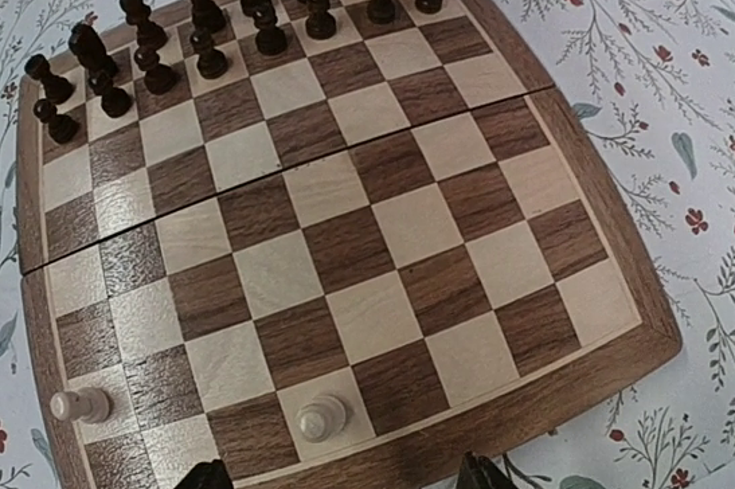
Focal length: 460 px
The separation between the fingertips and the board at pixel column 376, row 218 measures 11.7 cm.
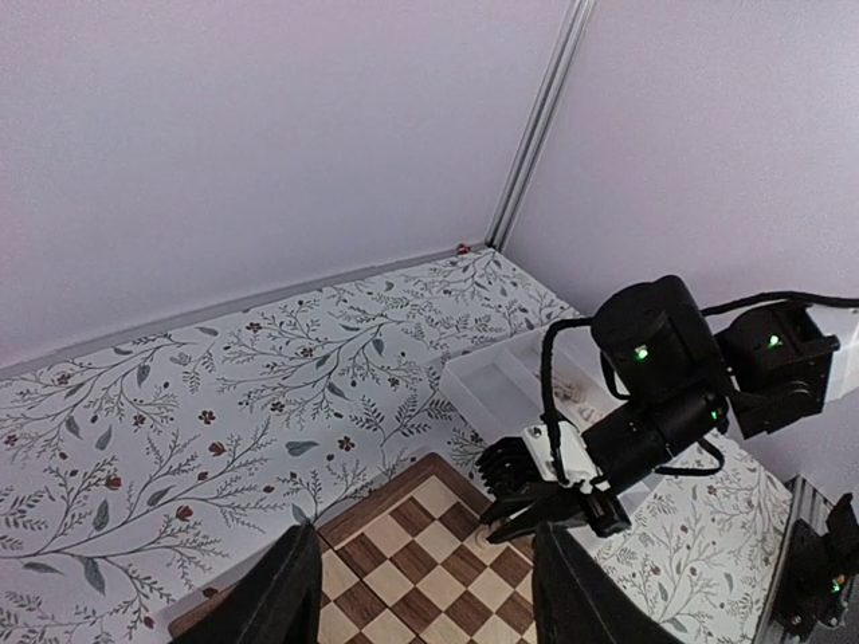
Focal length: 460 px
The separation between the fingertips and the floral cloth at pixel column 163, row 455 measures 37.1 cm.
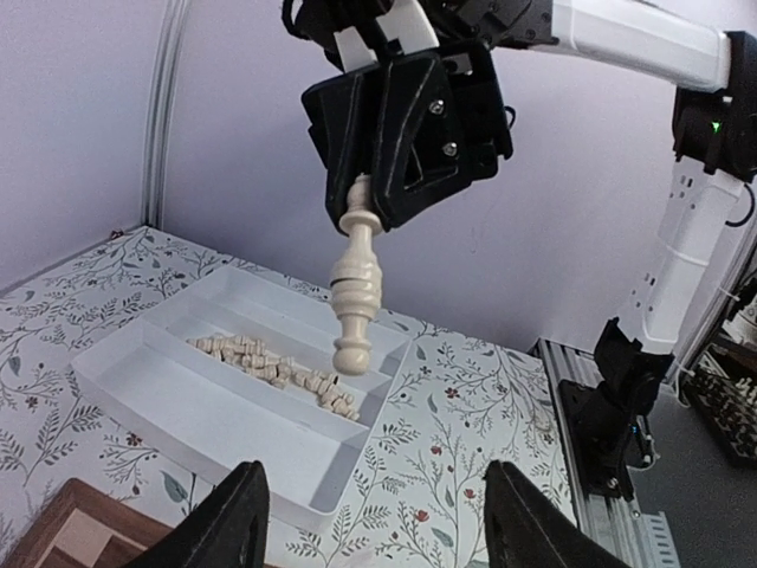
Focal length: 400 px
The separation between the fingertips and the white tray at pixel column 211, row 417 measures 28.9 cm.
